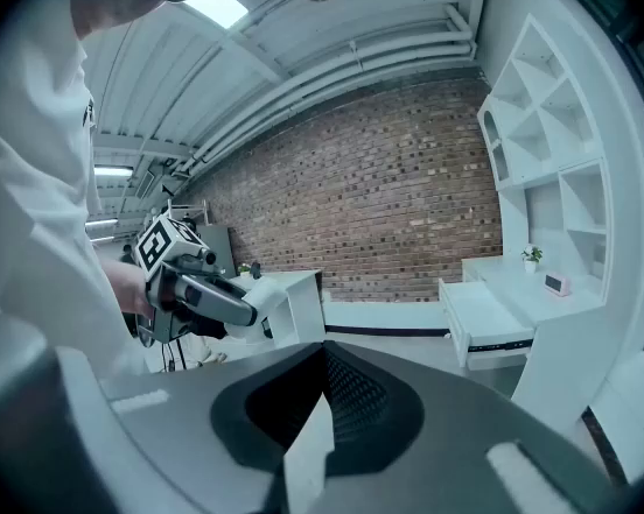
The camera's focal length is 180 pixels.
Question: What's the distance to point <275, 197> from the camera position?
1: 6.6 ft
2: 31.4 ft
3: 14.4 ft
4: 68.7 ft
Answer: 1

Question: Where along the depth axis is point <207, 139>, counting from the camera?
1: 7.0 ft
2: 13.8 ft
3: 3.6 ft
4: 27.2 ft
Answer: 1

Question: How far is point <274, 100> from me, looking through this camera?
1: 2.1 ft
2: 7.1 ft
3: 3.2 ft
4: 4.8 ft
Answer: 4

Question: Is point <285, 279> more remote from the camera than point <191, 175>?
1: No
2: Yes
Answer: 1

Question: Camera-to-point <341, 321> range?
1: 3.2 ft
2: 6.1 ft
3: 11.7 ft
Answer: 2

